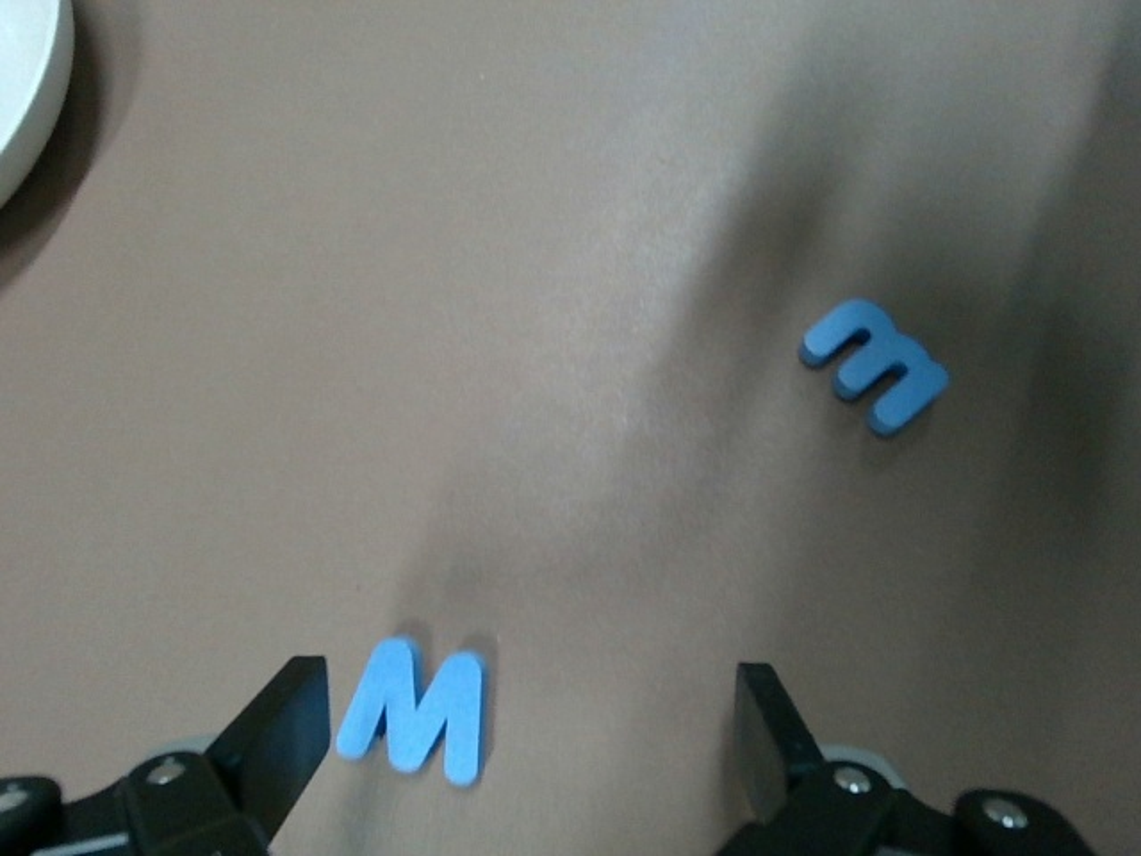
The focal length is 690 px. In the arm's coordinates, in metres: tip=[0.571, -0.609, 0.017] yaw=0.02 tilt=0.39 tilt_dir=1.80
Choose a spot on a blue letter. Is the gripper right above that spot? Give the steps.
Blue letter: pixel (385, 705)
Where the gripper would land: (545, 690)
Error right in the image: about -0.041 m
Error up in the image: about -0.003 m
Image right, in the arm's axes = (cos(yaw), sin(yaw)) = (cos(0.02), sin(0.02)) = (1.000, 0.020)
Image up, in the arm's axes = (-sin(yaw), cos(yaw)) = (-0.020, 1.000)
Move = error right * image right + error up * image up = -0.041 * (1.000, 0.020) + (-0.003) * (-0.020, 1.000) = (-0.041, -0.004) m
Target = tip + move = (0.571, -0.609) + (-0.041, -0.004) = (0.530, -0.613) m
Distance to move = sqrt((-0.041)^2 + (-0.004)^2) = 0.041 m
Lined up (within 0.02 m)? 0.041 >= 0.02, so no
